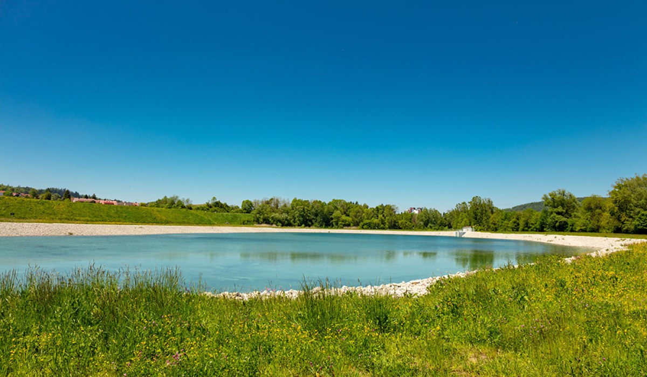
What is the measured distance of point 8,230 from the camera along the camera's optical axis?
4175 cm

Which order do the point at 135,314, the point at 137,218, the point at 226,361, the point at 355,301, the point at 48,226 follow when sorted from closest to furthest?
the point at 226,361, the point at 135,314, the point at 355,301, the point at 48,226, the point at 137,218

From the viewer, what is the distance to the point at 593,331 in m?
5.09

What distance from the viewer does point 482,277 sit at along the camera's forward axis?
11.3 m

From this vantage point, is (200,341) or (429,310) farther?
(429,310)

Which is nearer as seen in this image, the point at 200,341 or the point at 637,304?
the point at 200,341

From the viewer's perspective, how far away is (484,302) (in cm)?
719

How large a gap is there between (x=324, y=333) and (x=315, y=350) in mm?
902

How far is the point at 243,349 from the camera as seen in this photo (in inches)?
187

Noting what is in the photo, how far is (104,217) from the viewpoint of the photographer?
71.6m

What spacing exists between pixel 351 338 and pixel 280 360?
1.25m

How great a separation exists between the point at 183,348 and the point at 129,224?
72467mm

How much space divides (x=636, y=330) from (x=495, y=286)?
4036 millimetres

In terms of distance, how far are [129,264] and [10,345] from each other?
1697 cm

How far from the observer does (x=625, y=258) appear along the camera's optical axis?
13781 millimetres

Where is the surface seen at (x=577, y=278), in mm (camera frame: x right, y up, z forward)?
(6864, -2417, 9227)

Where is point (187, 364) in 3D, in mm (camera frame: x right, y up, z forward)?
(-1696, -2198, 4273)

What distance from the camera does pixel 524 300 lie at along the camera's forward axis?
7.11 meters

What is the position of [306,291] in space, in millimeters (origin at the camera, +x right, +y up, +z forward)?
(-430, -2606, 8648)

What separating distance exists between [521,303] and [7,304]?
10.3 m

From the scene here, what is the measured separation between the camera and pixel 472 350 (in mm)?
4906

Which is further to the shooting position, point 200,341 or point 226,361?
point 200,341

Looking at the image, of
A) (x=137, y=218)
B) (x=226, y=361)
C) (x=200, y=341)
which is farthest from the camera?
(x=137, y=218)
